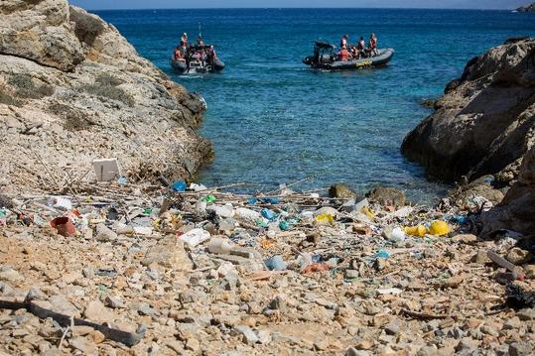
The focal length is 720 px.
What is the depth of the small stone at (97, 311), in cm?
627.0
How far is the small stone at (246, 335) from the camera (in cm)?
632.6
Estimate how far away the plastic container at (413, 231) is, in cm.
992.2
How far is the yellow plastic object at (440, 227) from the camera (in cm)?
995.3
